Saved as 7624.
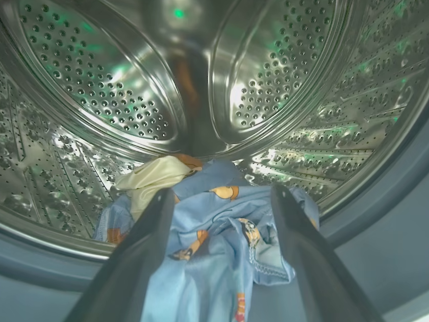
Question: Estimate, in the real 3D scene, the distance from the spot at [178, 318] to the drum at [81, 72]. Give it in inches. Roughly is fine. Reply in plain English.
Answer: 15 in

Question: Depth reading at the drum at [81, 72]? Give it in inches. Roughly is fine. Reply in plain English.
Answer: It's about 15 in away.

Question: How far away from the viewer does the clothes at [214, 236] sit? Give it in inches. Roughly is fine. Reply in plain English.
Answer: The depth is 7 in.

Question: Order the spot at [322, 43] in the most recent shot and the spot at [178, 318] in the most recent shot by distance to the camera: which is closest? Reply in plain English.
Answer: The spot at [178, 318] in the most recent shot is the nearer one.

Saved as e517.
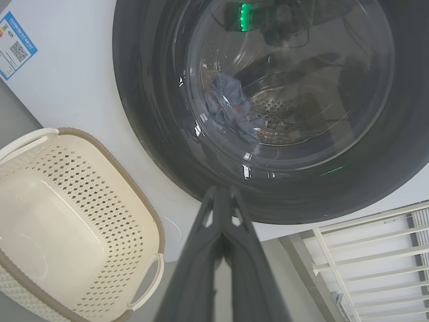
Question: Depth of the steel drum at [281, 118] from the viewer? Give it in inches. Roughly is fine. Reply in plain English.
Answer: It's about 17 in away.

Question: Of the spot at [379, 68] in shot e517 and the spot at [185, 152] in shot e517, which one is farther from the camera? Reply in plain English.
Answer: The spot at [185, 152] in shot e517 is deeper.

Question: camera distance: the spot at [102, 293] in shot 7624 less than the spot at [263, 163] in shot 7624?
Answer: yes

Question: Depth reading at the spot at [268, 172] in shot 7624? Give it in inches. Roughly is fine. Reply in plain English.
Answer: I'd estimate 15 in.

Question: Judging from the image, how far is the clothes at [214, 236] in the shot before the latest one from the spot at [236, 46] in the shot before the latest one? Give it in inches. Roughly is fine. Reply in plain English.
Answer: Roughly 12 in in a straight line.

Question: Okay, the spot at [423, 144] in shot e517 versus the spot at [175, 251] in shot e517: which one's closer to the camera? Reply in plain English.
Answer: Looks like the spot at [423, 144] in shot e517.

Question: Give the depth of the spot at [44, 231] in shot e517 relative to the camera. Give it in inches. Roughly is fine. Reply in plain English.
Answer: Depth: 18 in.

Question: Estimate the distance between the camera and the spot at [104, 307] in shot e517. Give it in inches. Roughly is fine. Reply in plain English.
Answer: 16 in.

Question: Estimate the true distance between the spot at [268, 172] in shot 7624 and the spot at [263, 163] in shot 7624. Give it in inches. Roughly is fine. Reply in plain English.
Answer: It's about 1 in.

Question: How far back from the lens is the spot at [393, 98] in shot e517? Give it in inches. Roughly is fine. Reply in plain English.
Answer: It's about 13 in away.

